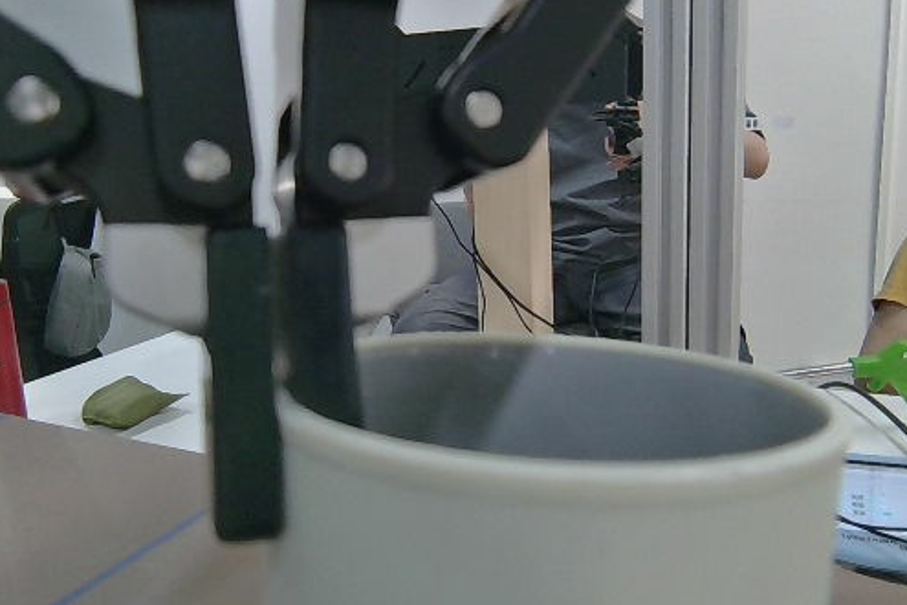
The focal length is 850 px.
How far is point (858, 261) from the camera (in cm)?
229.2
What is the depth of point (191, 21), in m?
0.103
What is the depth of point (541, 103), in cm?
11.8
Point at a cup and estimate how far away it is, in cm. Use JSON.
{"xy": [574, 530], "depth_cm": 8.7}
